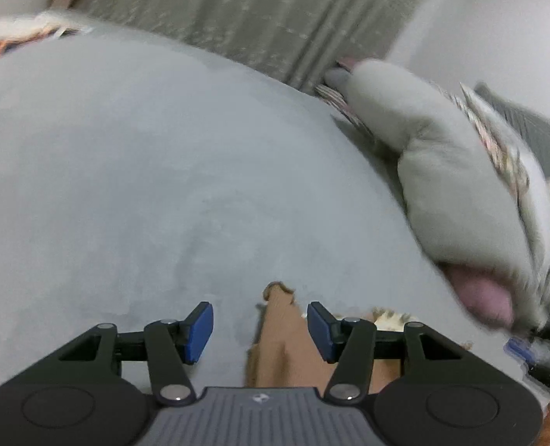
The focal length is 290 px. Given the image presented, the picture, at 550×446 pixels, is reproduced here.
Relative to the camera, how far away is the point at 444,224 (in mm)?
507

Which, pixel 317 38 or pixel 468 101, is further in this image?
pixel 317 38

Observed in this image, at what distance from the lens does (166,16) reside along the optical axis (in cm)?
159.8

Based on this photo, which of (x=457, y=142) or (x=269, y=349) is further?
(x=457, y=142)

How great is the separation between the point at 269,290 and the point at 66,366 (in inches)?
8.36

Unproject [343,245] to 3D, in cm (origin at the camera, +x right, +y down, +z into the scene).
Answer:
(9.5, 3.1, 39.6)

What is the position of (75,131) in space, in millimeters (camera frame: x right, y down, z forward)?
(-255, -124, 295)

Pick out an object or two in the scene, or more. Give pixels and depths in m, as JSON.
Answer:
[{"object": "grey quilt", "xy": [441, 174], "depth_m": 0.541}, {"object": "grey bed sheet", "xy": [131, 174], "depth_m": 0.291}, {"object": "tan-brown garment", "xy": [278, 339], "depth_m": 0.210}, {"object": "grey-green curtain", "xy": [267, 23], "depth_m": 1.735}]

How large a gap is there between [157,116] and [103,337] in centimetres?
42.0

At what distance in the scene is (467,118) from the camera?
60.7 cm

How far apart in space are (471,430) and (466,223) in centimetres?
55.3

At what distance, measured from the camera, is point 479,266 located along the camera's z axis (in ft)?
1.516

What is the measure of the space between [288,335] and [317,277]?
0.112 m

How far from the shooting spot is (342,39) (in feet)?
6.076

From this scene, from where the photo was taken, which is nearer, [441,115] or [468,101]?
[441,115]

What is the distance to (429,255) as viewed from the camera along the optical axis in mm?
535

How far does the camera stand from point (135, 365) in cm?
15.4

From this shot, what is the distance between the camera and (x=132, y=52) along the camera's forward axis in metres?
0.638
